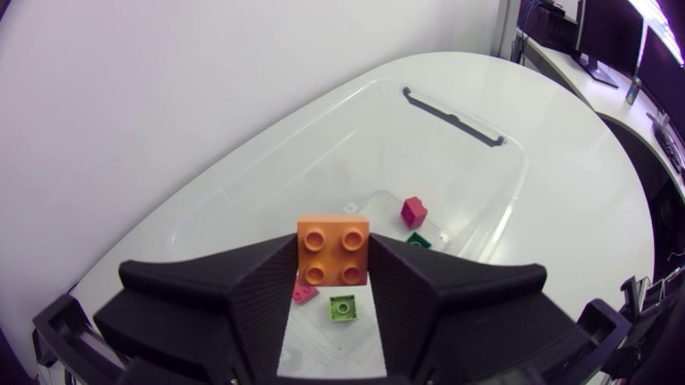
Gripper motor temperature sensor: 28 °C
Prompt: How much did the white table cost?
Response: Can't tell from the photo

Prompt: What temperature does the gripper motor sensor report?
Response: The gripper motor sensor reports 28 °C.

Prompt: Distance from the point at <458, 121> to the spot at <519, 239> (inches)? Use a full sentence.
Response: The 3D distance between the spot at <519, 239> and the point at <458, 121> comes to 8.9 inches.

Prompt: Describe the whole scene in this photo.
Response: A black two-fingered gripper holds an orange toy brick above a white table with a rounded edge. Below it, a clear plastic container and several small colored bricks can be seen. A pale wall is on the left, and a desk with computer equipment is at the upper right.

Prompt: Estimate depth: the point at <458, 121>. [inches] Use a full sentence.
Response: The distance from the camera to the point at <458, 121> comes out to 8.7 inches.

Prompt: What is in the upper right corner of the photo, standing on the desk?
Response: Computer monitors

